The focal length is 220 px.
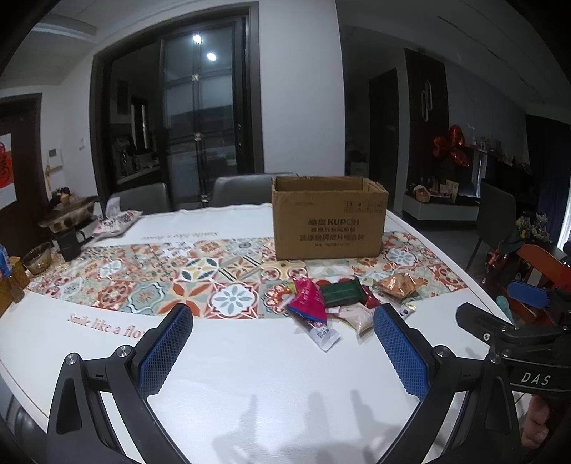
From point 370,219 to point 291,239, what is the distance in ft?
0.55

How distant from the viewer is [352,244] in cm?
44.7

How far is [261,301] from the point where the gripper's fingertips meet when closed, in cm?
23.7

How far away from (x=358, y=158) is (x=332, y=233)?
365.1 cm

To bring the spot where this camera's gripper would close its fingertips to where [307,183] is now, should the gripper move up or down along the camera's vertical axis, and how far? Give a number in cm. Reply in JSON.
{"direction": "up", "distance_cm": 18.2}

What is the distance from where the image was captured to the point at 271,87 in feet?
4.08

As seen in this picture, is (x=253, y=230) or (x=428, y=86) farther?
(x=428, y=86)

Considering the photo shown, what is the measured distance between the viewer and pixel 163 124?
4.513 ft

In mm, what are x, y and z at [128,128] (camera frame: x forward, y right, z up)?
(2240, -2201, 1629)

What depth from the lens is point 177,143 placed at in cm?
147.0

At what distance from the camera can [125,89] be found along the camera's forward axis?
1.76 meters

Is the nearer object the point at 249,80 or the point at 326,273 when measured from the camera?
the point at 326,273

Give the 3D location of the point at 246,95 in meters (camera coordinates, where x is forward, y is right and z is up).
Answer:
(1.321, -0.265, 1.074)

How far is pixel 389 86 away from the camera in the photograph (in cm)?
221.5

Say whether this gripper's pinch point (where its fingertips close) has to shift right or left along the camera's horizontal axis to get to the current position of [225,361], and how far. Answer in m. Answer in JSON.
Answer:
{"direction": "left", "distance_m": 0.075}

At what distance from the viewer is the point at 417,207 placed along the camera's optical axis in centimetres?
210.4

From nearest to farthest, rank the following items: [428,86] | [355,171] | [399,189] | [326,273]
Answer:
[326,273] < [428,86] < [399,189] < [355,171]

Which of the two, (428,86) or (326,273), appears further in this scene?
(428,86)

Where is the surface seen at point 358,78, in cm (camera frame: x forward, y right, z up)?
(275.2, 126.7, 275.3)

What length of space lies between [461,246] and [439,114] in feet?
5.38

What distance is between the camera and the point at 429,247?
1.610ft

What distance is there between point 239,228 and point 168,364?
1.874ft

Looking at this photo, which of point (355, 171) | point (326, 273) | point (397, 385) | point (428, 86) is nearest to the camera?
point (397, 385)

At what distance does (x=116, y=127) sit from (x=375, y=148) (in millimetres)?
3805

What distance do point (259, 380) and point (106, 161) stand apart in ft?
7.32

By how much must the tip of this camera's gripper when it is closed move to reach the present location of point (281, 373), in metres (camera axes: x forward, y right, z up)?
(0.105, -0.002, -0.126)

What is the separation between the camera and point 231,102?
4.484 feet
